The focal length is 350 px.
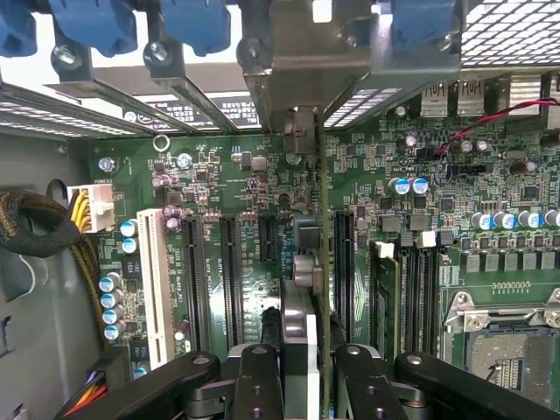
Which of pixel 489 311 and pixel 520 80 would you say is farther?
pixel 489 311

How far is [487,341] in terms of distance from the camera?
195 millimetres

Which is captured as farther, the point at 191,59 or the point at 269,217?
the point at 269,217

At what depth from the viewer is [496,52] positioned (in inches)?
4.97

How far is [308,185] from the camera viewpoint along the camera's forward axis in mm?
185

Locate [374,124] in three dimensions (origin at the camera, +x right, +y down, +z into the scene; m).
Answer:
(0.050, -0.047, 0.181)

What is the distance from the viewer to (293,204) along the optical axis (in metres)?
0.186

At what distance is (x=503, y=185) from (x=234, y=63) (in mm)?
172

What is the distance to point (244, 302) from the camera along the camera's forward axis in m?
0.192

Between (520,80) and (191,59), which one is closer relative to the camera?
(191,59)

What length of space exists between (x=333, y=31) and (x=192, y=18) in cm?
2.9

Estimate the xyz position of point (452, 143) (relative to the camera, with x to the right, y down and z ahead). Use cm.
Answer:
(9.1, -3.7, 18.0)

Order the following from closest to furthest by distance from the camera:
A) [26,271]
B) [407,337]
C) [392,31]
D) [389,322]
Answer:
[392,31] → [26,271] → [389,322] → [407,337]

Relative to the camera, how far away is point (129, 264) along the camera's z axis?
0.610 ft

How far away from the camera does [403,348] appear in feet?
0.637

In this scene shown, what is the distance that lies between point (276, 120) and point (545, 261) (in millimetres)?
164

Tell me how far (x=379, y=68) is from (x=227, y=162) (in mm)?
120

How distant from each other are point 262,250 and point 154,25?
132 mm

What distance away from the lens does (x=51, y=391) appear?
0.159 m

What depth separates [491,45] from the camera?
0.117 metres

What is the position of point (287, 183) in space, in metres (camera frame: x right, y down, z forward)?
(0.004, -0.016, 0.185)

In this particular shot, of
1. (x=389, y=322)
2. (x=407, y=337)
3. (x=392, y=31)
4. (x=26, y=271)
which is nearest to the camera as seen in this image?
(x=392, y=31)

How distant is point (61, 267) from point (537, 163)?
254 mm
